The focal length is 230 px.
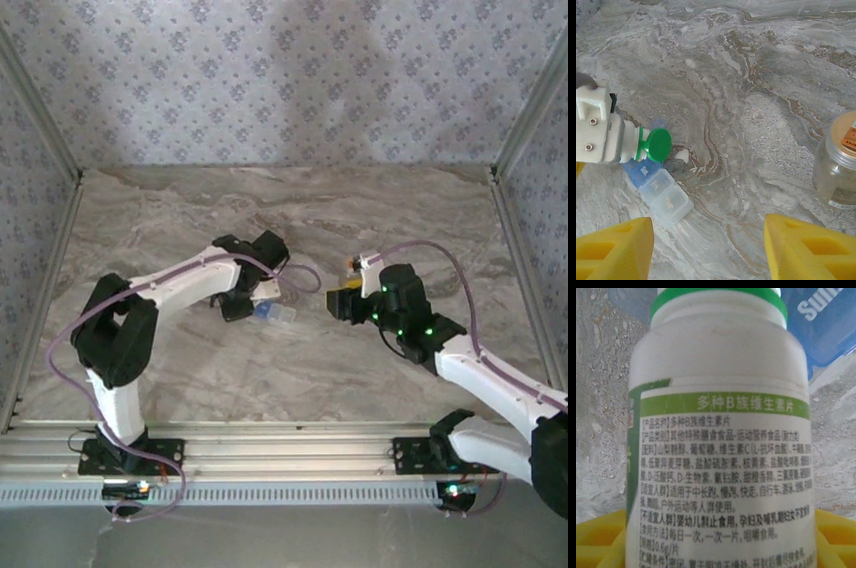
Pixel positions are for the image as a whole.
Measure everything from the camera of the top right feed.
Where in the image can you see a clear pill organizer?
(663, 198)

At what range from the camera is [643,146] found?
249 mm

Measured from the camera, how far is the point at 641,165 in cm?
26.3

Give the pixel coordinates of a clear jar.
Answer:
(854, 160)

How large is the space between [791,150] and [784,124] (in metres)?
0.036

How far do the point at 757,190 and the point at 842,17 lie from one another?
29.1 cm

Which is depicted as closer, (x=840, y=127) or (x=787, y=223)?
(x=787, y=223)

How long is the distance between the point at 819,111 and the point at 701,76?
7.26 inches

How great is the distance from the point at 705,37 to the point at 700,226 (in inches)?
13.09

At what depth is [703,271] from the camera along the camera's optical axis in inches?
8.55

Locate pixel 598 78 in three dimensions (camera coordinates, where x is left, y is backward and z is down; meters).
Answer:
(0.240, -0.453, -0.126)

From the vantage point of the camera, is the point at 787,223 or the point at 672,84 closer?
the point at 787,223

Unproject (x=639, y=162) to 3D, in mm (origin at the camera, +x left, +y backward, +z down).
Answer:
(90, -264, 26)

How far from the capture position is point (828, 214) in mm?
214

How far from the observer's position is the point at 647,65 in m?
0.423

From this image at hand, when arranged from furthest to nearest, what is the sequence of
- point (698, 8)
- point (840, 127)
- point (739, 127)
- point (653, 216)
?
1. point (698, 8)
2. point (739, 127)
3. point (653, 216)
4. point (840, 127)

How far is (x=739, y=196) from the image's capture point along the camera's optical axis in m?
0.246

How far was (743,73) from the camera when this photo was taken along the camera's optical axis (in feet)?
1.114

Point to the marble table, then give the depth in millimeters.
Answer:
(769,87), 312 millimeters

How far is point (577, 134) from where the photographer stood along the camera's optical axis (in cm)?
16.6
